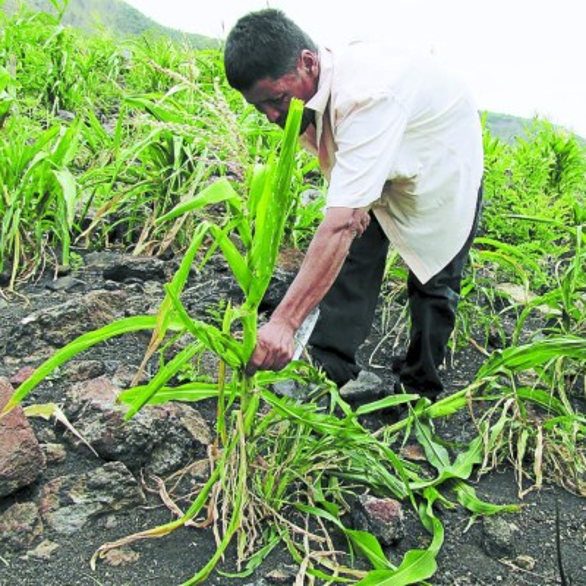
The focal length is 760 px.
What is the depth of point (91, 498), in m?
1.613
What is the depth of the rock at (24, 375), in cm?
189.5
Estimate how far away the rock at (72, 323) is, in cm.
220.3
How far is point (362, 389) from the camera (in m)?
2.373
